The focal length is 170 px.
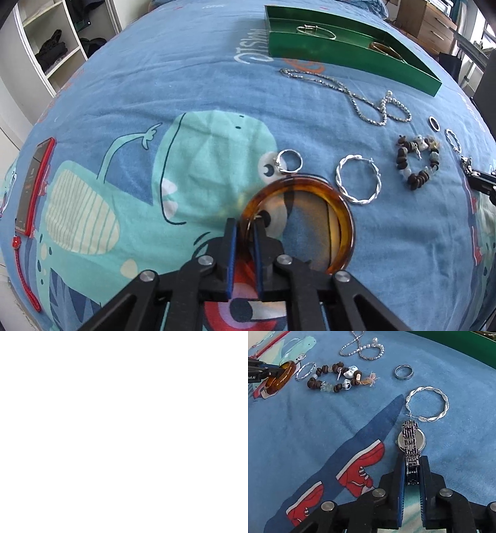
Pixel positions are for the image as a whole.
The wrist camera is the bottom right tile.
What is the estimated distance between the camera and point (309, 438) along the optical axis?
15.7cm

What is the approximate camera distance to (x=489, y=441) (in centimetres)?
10.7

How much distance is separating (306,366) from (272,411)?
93 millimetres

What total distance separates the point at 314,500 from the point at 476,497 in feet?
0.411

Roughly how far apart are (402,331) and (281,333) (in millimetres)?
493

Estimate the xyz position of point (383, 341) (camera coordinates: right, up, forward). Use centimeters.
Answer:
(1.2, 13.3, 21.9)

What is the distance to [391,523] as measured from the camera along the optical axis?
6.8cm

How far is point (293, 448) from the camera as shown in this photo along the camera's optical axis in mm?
158

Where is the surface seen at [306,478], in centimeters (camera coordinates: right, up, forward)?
(-6.1, -4.1, 13.7)

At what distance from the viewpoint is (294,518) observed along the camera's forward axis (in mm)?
119

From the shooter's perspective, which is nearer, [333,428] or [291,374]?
[333,428]

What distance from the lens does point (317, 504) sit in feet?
0.403

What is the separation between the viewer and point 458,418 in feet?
0.411

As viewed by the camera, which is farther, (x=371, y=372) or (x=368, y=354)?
(x=368, y=354)

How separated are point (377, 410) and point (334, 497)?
85 millimetres

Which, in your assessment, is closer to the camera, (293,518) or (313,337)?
(293,518)

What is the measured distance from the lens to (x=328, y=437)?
15.0cm
